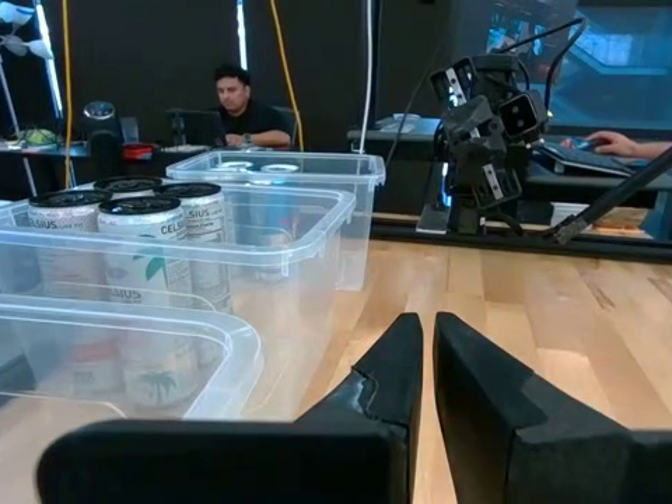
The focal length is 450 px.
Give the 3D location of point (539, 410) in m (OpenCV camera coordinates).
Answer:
(0.027, 0.021, 0.059)

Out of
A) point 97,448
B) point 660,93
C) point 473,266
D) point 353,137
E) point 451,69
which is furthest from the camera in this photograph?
point 660,93

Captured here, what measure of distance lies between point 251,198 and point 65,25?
3221 mm

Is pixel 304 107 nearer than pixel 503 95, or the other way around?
pixel 503 95

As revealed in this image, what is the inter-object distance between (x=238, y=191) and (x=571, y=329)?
0.42m

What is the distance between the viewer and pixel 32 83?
3.25m

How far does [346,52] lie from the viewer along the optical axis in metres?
2.76

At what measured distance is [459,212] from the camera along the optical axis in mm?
766

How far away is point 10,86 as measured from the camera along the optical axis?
3.28 meters

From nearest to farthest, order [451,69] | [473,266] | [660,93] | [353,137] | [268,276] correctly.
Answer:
[268,276], [451,69], [473,266], [353,137], [660,93]

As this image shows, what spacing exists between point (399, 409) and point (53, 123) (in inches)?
154.12

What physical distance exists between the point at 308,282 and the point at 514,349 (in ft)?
0.81

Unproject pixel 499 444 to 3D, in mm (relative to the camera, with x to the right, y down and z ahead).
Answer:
(22, 26, 59)

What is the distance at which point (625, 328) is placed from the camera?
50.5cm

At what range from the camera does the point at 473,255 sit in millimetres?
745

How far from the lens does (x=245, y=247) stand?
0.29 metres

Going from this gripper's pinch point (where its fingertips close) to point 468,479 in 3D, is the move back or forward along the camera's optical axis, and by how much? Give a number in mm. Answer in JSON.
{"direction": "back", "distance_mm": 35}

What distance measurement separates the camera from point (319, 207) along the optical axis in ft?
1.81

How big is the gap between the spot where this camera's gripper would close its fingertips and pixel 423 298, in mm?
480

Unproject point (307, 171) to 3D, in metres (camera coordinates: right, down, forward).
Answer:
(-0.043, -0.123, 0.701)

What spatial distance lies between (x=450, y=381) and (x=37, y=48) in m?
3.83

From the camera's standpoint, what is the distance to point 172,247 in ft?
0.96

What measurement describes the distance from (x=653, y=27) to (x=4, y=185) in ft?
13.55

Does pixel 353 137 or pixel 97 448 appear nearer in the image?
pixel 97 448

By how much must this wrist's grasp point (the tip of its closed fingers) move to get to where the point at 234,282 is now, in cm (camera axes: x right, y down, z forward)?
(-8.3, -0.1, 18.8)

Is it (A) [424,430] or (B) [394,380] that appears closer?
(B) [394,380]

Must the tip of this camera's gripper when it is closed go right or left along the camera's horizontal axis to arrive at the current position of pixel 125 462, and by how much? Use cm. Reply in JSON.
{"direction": "left", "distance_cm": 3.5}
